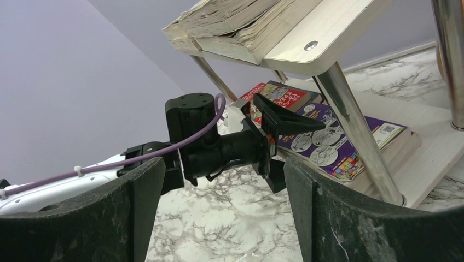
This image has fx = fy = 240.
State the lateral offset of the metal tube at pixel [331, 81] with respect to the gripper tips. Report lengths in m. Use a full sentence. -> The off-center distance of the metal tube at pixel [331, 81] from the gripper centerline is 0.094 m right.
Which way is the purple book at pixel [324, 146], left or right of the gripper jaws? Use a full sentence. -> For alignment with the purple book at pixel [324, 146], the direction of travel is right.
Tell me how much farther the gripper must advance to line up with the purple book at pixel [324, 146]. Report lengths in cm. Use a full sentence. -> The purple book at pixel [324, 146] lies ahead of the gripper tips, along the gripper axis, by 14.2 cm.
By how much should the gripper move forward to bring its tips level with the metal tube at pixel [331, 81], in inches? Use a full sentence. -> The approach-axis offset between the TCP and the metal tube at pixel [331, 81] is 3.4 in.
